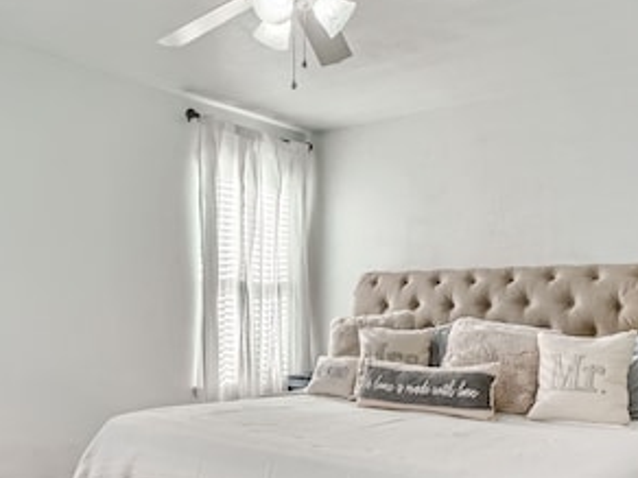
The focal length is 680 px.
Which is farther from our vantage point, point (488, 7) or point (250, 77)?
point (250, 77)

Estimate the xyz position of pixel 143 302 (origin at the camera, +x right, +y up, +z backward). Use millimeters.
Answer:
(-1044, -381, -3947)

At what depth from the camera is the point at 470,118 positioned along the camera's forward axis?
4503 millimetres

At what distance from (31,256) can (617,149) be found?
3197mm

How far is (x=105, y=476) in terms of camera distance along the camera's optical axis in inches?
104

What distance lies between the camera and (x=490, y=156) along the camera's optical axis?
14.5 ft

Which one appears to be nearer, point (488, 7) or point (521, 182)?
point (488, 7)

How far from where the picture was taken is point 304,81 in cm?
411

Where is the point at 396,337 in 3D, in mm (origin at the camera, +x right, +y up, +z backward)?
(418, -547, -3710)

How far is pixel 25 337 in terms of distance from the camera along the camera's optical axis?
3345mm

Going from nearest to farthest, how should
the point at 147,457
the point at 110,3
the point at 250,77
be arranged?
the point at 147,457, the point at 110,3, the point at 250,77

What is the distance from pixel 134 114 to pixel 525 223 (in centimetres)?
240

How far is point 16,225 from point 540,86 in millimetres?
3012

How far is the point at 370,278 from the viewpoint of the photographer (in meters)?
4.68

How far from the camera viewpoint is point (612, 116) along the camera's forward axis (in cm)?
398

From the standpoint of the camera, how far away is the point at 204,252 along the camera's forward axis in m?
4.28

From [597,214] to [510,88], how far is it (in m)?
0.90

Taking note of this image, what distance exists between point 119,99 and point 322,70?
1158 mm

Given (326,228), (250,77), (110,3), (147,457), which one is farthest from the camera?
(326,228)

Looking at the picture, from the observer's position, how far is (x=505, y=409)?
10.4ft

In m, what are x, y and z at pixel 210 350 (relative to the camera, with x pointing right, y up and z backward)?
(-0.69, -0.71, -4.22)

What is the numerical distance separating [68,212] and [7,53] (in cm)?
82

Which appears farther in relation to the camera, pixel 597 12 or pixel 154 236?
pixel 154 236
